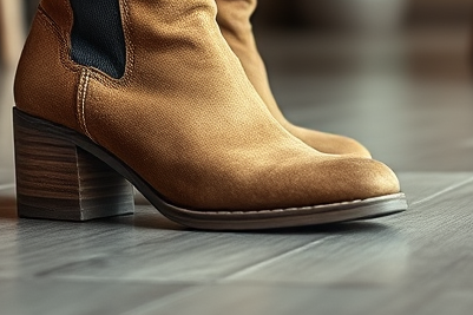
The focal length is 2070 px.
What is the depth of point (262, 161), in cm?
137.4
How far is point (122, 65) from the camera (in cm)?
142.1
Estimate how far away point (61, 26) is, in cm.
144.7
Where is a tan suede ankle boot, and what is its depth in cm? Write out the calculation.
Location: (165, 106)
Edges: (43, 5), (332, 222)
Apparent size = √((332 - 43)² + (222 - 5)²) = 361 px
Actual size ≈ 24.7 cm
Distance = focal length × actual size / apparent size = 2070 × 24.7 / 361 = 141.6 cm
